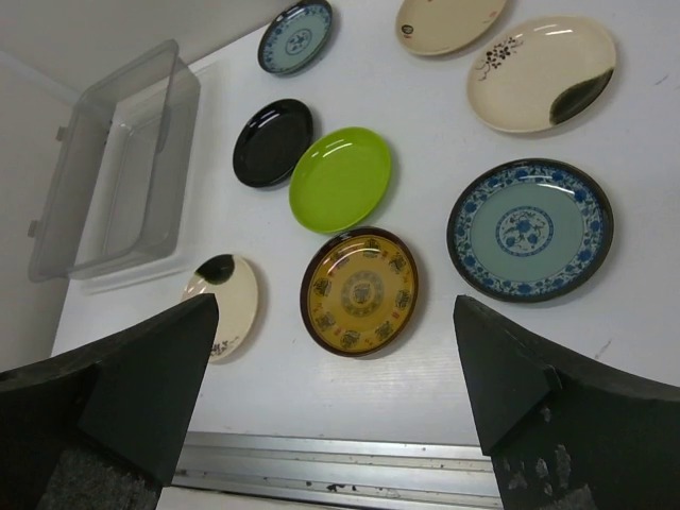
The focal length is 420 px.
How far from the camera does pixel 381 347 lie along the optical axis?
1.436 feet

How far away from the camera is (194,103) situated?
77.0 cm

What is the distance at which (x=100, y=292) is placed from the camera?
74.7cm

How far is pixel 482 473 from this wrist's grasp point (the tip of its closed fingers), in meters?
0.313

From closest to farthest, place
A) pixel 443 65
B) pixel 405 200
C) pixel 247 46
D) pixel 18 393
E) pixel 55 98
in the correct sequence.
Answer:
pixel 18 393 < pixel 405 200 < pixel 443 65 < pixel 247 46 < pixel 55 98

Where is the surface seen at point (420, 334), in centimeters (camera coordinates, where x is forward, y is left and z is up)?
(43.7, -7.4, -8.6)

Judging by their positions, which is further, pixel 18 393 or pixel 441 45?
pixel 441 45

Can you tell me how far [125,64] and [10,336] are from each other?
1.911 ft

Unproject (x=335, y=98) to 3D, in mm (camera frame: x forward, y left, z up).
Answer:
(613, 21, 226)

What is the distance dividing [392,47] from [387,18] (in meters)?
0.060

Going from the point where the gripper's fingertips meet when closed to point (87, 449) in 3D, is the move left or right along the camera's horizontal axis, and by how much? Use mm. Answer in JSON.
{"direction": "left", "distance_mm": 44}

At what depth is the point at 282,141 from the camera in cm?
62.8

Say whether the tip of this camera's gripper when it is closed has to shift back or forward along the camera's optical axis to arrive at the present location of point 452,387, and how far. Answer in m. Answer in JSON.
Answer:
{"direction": "forward", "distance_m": 0.257}

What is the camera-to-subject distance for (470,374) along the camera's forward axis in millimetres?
131

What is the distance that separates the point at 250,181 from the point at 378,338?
32.0 cm

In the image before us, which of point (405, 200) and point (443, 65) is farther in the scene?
point (443, 65)

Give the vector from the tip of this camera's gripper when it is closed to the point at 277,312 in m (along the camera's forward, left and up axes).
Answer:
(0.388, 0.086, -0.059)

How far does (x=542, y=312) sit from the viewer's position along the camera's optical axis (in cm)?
38.7

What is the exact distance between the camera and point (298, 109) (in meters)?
0.625

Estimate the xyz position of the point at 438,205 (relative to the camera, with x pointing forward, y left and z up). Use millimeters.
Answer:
(474, -101, 53)

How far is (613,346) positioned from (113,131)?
98.2 cm

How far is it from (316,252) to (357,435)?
0.223 m

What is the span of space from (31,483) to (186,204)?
2.248ft

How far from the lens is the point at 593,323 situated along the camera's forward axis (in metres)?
0.364

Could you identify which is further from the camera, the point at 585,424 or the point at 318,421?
the point at 318,421

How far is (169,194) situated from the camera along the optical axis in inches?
26.77

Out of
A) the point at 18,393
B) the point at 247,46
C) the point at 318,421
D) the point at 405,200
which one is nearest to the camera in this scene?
the point at 18,393
